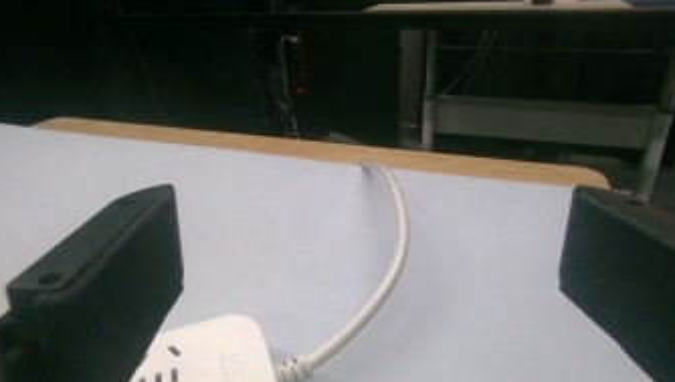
The depth of the surface at 332,255 is 32 cm.
The depth of the surface at 413,134 is 212 cm.
The depth of the surface at 320,118 is 225 cm.
